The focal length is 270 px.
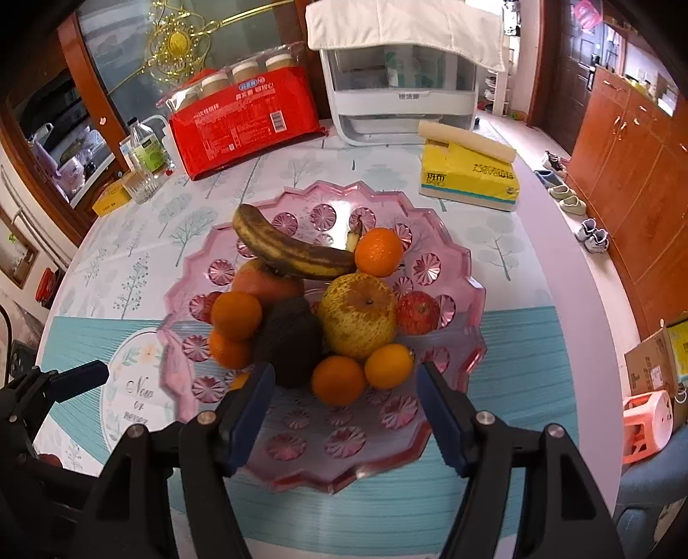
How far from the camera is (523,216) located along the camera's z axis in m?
0.293

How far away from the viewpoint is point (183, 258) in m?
0.335

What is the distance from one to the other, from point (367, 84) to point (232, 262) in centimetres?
33.0

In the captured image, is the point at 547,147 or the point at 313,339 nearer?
the point at 313,339

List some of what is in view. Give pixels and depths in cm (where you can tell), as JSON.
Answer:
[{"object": "dark avocado", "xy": [293, 342], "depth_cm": 17.7}, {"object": "lychee", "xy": [417, 312], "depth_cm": 18.0}, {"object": "browned banana", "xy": [293, 252], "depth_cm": 20.4}, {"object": "reddish apple", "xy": [267, 284], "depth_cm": 21.0}, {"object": "speckled pear", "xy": [359, 316], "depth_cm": 18.3}, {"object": "pink glass platter", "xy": [447, 275]}]

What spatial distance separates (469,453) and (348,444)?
0.113 meters

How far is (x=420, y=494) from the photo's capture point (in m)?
0.164

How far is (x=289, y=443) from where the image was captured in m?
0.162

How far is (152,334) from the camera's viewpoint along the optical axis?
27.7 cm

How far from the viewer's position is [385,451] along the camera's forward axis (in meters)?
0.137

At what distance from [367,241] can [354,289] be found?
0.158 ft

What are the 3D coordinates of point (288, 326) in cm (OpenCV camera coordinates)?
(-3.9, 2.1, 17.6)

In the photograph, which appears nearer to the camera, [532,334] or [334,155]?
[532,334]

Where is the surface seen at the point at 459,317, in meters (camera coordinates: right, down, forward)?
(0.085, 0.016, 0.181)

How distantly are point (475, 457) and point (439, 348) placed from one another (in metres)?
0.127

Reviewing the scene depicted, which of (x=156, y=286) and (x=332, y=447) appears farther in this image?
(x=156, y=286)

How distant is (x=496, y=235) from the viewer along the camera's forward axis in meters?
0.281

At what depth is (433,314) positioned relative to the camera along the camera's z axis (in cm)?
18.0
